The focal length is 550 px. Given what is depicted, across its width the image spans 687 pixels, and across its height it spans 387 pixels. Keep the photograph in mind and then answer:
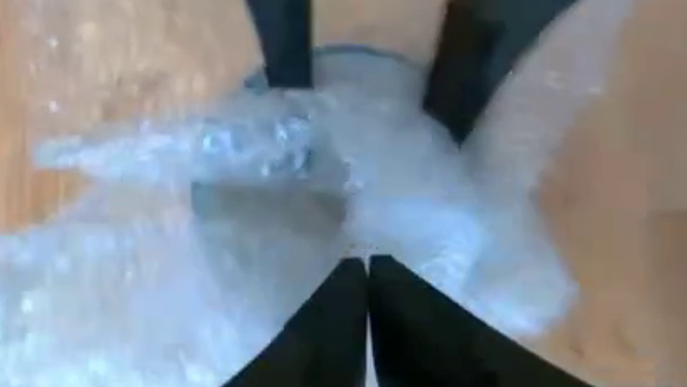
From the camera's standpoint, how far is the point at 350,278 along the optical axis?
0.091 m

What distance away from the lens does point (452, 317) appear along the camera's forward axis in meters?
0.077

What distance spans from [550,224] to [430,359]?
221 mm

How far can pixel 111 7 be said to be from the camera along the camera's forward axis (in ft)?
0.861

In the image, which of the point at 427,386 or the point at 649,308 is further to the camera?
the point at 649,308

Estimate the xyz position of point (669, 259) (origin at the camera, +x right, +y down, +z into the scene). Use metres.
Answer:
(0.161, 0.033, 0.275)

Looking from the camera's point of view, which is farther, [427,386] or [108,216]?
[108,216]

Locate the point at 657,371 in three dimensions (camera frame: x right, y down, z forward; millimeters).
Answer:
(151, 85, 267)

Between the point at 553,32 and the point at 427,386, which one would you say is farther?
the point at 553,32

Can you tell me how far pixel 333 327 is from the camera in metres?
0.072

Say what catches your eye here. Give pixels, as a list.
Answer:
- wrap [207, 222]

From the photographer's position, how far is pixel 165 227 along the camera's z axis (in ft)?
0.818

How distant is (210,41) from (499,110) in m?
0.147

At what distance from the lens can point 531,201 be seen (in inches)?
10.67

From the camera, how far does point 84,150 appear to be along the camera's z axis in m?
0.253

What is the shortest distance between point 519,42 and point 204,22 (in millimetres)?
182

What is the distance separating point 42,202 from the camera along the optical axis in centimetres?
24.8

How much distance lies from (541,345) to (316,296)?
0.213 metres
